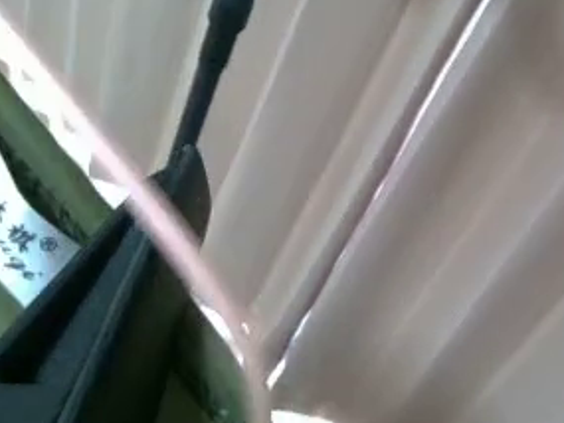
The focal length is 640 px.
Query: Please estimate how far the spot at (x=345, y=297) lies from the spot at (x=386, y=226). Answer in centimeters. A rough figure will do.
Result: 15cm.
Query: What depth would a depth sensor at the camera report for the spot at (x=479, y=176) in centimeters? A rough figure will do.
Result: 66cm.
Query: what depth is the spot at (x=487, y=315) at
Answer in centimeters. A rough figure will do.
Result: 73cm.
